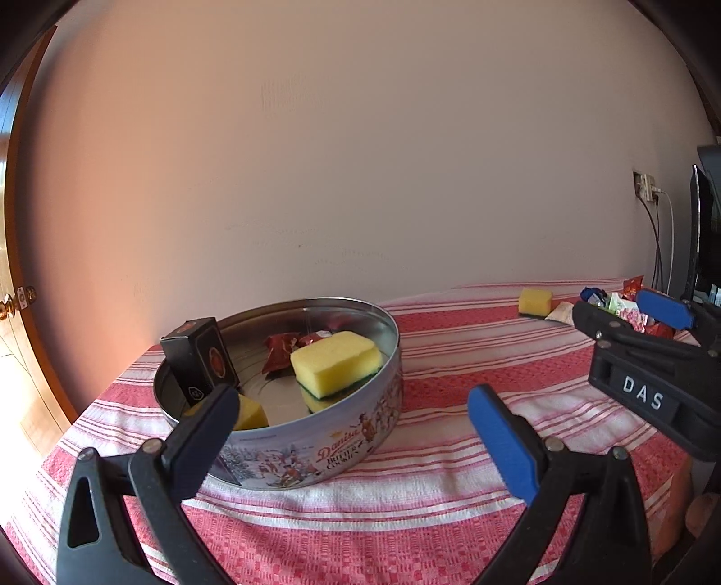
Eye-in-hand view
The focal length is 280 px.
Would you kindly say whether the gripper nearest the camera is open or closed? The gripper is open.
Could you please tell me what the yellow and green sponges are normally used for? Washing dishes and scrubbing surfaces
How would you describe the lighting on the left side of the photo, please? Bright, with a warm glow
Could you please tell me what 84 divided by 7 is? 12
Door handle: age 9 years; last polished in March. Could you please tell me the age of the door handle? 9 years
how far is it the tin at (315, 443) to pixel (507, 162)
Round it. approx 20 in
